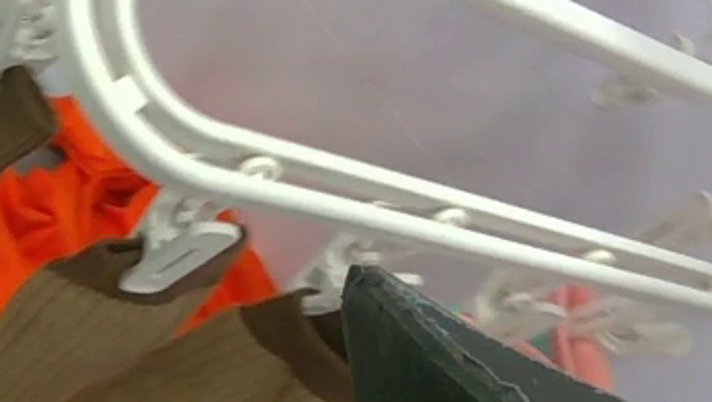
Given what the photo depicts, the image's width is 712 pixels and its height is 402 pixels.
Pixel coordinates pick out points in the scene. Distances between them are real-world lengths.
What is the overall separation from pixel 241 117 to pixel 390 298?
0.59 metres

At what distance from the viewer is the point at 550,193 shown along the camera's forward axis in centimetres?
62.4

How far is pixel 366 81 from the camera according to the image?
2.154 feet

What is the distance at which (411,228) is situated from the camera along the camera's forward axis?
0.860ft

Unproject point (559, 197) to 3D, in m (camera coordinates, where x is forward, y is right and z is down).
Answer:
(0.623, 0.127, -0.002)

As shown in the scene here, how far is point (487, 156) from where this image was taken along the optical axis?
0.64m

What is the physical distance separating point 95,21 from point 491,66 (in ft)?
1.46

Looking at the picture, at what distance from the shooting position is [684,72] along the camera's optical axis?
378mm

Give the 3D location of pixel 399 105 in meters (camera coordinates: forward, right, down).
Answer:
(0.651, 0.027, -0.068)

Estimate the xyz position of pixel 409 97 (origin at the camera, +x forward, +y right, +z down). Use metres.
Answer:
(0.646, 0.034, -0.073)

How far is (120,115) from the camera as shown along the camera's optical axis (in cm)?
19.8

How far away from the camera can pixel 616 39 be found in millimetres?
353

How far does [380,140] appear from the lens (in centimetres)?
66.5

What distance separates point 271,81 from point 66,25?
1.634 ft

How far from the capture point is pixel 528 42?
1.975ft
